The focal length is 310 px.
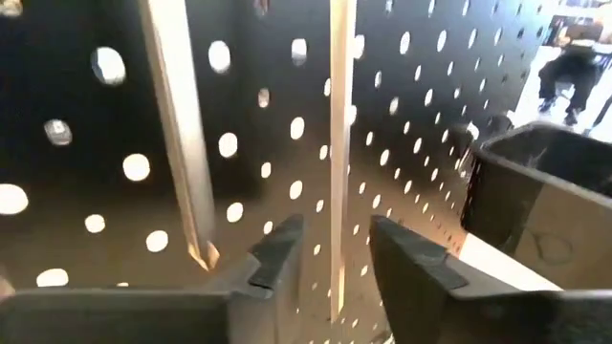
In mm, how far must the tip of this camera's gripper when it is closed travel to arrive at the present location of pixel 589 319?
78

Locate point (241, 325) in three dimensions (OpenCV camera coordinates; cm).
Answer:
(-0.9, 2.0, 4.2)

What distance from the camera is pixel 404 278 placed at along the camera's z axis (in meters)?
0.07

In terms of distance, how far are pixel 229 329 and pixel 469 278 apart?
0.158ft

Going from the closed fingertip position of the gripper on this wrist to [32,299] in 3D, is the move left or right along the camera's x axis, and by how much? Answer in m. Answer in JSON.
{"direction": "left", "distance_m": 0.042}

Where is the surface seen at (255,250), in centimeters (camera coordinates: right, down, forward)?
(-1.3, 1.9, 7.6)

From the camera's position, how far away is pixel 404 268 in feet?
0.24

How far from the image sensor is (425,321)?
6.5 centimetres

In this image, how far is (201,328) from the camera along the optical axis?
0.118 ft

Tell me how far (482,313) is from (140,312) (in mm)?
48

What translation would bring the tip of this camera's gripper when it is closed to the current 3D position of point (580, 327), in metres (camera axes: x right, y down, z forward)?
(0.021, -0.001, -0.074)

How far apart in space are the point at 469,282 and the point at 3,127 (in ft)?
0.35

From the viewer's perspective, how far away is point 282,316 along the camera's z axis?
0.07 meters

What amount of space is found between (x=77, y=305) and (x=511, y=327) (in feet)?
0.18

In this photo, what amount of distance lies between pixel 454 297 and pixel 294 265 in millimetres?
39

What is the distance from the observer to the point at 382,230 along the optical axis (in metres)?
0.09

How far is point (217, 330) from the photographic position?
0.04 metres

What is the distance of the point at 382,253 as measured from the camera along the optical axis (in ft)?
0.29

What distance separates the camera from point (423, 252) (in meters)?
0.07

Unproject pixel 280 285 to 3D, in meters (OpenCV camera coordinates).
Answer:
(-0.006, 0.023, 0.065)
